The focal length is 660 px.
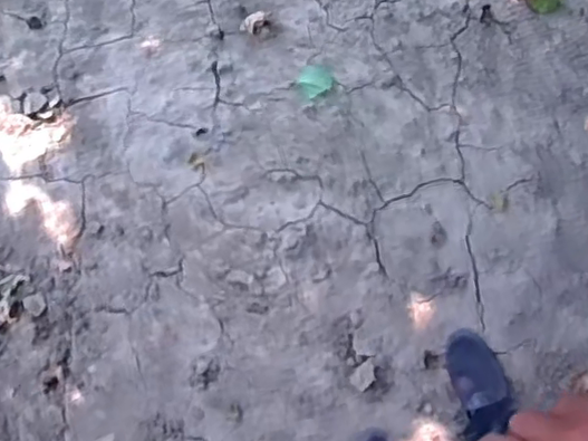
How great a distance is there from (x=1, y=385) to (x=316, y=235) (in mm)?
649

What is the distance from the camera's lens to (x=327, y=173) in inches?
53.70

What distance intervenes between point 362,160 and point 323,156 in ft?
0.266

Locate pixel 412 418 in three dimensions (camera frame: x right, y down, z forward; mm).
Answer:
(234, 383, 1308)

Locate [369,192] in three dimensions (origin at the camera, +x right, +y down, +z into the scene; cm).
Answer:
(15.8, -5.8, 135.9)

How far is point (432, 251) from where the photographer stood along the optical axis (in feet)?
4.423

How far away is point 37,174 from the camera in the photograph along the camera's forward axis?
1.438m

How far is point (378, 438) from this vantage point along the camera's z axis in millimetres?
1250

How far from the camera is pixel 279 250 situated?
4.495 ft

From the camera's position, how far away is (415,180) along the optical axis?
1363 mm

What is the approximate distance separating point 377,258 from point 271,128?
34.8cm

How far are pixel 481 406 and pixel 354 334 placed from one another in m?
0.277

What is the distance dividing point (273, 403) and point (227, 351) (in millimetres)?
136

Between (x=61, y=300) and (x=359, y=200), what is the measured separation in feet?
2.005

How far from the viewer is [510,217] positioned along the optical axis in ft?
4.423

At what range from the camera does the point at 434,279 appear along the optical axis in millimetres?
1338

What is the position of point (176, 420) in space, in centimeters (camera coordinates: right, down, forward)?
(-21.5, 37.6, 134.6)

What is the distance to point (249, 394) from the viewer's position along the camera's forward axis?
1340mm
